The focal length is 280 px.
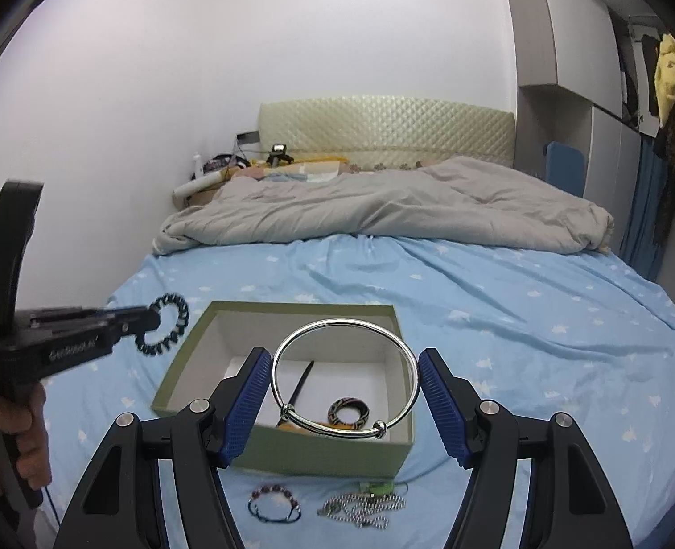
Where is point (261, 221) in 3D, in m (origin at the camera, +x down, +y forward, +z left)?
(-0.146, 0.725, 0.209)

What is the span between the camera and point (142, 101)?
3.030 ft

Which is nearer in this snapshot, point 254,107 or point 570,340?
point 570,340

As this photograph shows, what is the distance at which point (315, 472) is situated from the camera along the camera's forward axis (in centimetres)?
21.9

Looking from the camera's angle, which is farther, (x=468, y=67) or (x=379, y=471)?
(x=468, y=67)

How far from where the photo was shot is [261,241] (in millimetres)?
732

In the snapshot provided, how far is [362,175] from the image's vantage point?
48.02 inches

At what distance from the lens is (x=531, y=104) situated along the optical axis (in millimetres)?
1272

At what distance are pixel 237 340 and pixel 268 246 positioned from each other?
0.39m

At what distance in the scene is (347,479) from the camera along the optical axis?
0.22 metres

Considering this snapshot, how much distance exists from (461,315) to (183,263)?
2.265ft

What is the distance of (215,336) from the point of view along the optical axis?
33.9 centimetres

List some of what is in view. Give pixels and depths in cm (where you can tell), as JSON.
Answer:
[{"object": "ball-chain necklace", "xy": [367, 509]}, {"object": "patterned ring-shaped bangle", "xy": [349, 412]}, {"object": "silver bangle", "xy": [344, 380]}, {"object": "beaded bracelet", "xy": [274, 503]}, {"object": "bed", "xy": [500, 295], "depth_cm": 47.5}]

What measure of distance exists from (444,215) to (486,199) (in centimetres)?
37.7

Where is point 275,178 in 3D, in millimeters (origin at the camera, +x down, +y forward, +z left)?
(-511, 1367, 330)

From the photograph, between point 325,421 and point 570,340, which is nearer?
point 325,421

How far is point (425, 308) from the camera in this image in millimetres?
460

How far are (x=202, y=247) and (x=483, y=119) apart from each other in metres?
1.77
